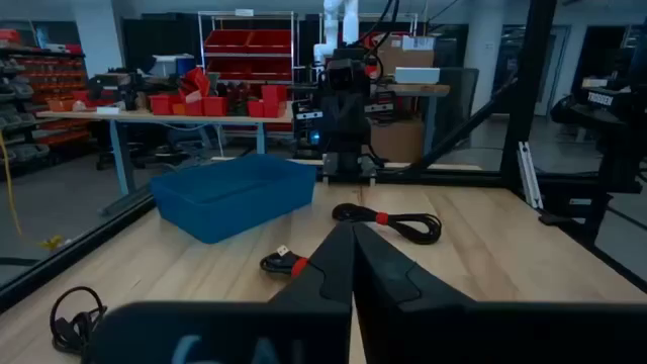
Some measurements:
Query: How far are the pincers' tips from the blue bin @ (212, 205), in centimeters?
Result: about 40.1 centimeters
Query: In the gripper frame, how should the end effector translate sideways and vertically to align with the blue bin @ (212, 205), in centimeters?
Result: 17.4 centimeters to the left, then 13.2 centimeters down
